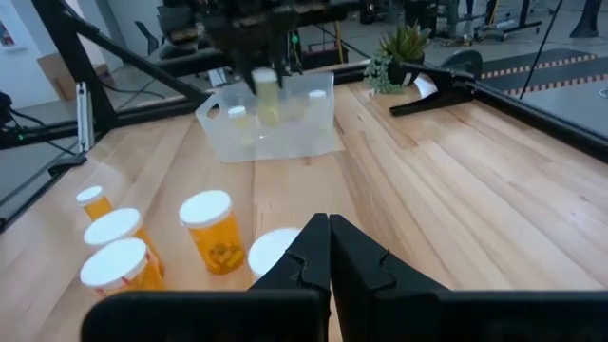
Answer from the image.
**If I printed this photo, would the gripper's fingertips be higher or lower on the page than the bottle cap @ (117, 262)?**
Higher.

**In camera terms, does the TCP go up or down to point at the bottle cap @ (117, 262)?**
Down.

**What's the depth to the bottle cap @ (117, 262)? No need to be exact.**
22 centimetres.

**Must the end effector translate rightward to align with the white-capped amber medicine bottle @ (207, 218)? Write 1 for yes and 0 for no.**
0

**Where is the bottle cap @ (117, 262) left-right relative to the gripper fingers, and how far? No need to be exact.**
Left by 14 centimetres.

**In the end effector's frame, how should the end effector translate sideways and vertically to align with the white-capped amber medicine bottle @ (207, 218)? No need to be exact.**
Left by 9 centimetres, down by 7 centimetres.

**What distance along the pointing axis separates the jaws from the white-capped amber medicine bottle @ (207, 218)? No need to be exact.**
13 centimetres.

